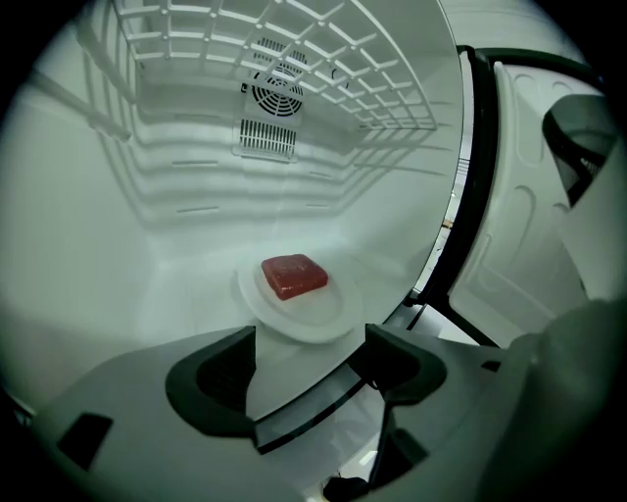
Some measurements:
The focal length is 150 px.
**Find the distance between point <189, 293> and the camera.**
It's about 13.1 cm away.

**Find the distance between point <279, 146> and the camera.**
It's about 19.4 cm away.

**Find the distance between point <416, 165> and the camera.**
It's about 19.1 cm away.

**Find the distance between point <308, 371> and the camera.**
It's about 9.4 cm away.

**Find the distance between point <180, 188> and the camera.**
It's about 13.4 cm away.

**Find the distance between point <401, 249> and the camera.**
It's about 24.0 cm away.

